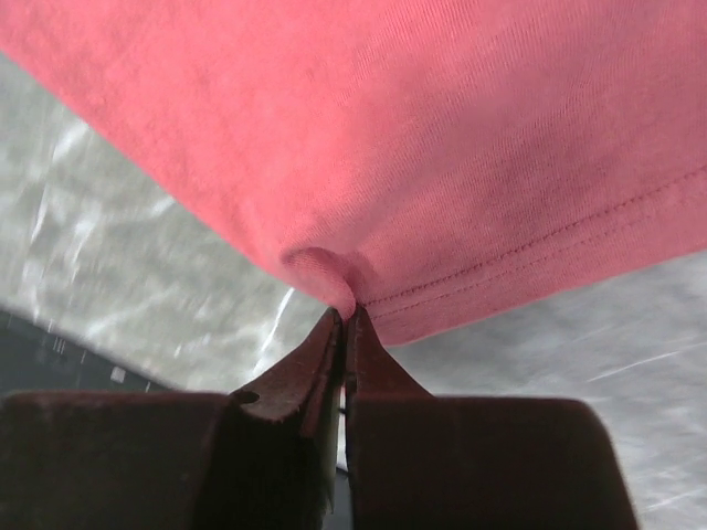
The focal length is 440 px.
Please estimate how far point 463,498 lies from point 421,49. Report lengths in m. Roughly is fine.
~0.10 m
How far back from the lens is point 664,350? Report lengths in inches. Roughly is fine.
~6 in
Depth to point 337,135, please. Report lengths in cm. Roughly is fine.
~11 cm
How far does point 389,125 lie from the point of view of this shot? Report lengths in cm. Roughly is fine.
~11 cm
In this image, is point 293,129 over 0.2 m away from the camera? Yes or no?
No
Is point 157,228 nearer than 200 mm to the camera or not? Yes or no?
Yes
